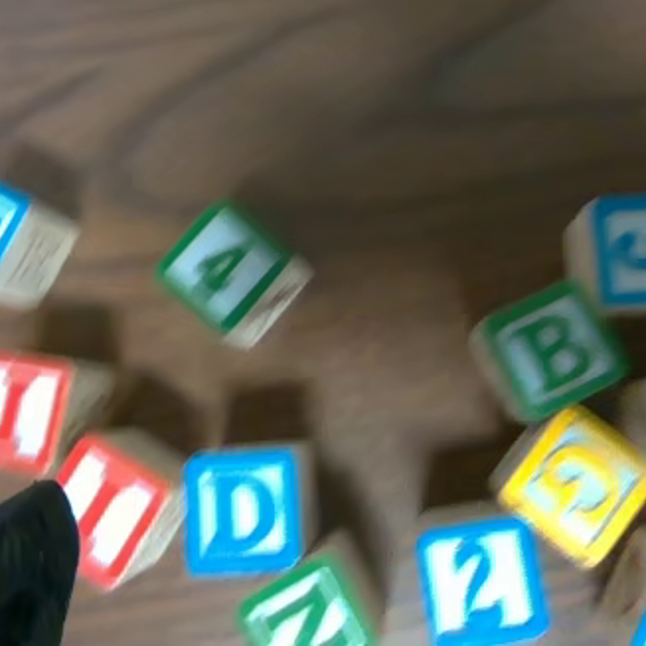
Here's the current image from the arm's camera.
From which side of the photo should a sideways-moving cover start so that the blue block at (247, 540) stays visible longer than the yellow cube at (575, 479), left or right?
right

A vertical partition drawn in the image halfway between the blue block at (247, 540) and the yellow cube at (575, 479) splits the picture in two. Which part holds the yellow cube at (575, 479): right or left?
right

